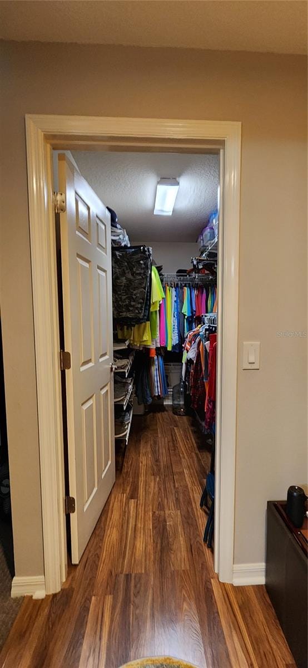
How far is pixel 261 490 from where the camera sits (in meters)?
1.16

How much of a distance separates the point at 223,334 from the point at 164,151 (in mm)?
876

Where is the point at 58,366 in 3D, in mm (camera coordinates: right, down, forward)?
(-446, 149, 1118)

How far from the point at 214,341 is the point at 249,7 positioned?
1.57 m

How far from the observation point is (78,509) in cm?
123

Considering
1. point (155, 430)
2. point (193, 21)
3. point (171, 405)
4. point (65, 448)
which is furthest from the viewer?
point (171, 405)

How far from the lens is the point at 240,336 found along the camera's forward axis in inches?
43.6

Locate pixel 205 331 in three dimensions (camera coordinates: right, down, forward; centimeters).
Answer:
(47, -2, 217)

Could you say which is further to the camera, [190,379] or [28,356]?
[190,379]

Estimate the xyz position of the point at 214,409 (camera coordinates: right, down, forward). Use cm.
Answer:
(46, 58, 183)

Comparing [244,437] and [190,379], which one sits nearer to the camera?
[244,437]

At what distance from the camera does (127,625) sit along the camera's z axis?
1002 mm

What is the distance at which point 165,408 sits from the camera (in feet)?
11.3

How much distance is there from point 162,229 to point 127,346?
163 cm

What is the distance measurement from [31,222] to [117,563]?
174 cm

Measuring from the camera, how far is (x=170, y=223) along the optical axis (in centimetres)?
282

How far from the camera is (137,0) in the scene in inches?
32.0

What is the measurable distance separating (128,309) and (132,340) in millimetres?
427

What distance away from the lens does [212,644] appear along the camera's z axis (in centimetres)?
94

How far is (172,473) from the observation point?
2.02m

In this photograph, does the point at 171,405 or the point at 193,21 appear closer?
the point at 193,21

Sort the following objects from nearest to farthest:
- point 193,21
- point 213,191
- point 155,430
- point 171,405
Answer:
1. point 193,21
2. point 213,191
3. point 155,430
4. point 171,405

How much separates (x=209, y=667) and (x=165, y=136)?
2.07m
